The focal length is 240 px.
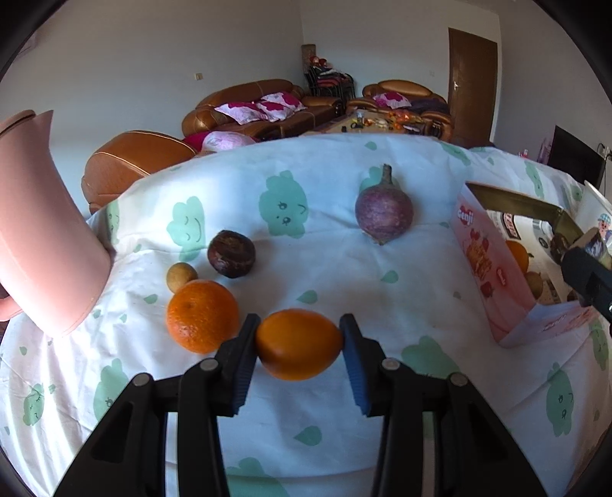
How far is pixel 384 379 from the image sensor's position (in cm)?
7.2

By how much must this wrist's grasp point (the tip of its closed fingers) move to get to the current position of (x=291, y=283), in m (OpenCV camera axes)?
(-0.005, -0.019, 0.040)

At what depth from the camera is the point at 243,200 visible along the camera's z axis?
205 mm

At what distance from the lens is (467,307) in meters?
0.138

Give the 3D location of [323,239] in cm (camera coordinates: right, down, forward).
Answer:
(2.1, -1.9, 20.0)

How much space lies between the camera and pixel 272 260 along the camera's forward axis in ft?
0.621

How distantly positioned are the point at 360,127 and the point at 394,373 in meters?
1.855

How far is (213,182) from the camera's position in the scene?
0.202 m

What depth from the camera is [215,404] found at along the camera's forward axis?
6.2 centimetres

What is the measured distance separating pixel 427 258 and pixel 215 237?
17.2 cm

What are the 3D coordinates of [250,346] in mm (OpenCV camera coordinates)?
(-21, 36, 94)

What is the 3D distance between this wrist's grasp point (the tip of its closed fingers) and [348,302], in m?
0.042

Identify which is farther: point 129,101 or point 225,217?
point 129,101

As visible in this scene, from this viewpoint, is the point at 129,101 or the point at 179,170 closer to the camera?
the point at 179,170

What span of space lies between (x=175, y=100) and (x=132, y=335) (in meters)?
2.605

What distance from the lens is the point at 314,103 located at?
9.077ft

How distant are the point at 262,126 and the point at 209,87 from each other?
110.3 cm

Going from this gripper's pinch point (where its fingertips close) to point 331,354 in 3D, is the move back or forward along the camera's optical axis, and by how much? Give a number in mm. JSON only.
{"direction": "back", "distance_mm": 36}

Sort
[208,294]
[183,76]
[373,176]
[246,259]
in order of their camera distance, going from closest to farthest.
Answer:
[208,294]
[246,259]
[373,176]
[183,76]

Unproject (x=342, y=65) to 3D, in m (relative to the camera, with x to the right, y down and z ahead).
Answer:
(0.760, -3.457, 2.996)

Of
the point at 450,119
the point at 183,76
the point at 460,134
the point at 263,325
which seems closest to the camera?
the point at 263,325

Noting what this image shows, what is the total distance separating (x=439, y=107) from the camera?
92.91 inches

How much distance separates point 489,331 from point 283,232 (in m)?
0.190

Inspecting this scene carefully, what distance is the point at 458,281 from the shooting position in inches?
6.12

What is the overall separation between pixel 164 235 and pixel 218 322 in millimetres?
138

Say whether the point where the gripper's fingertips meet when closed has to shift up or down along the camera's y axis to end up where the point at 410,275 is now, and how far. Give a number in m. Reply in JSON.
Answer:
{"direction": "up", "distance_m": 0.024}

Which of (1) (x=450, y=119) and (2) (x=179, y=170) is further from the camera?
(1) (x=450, y=119)
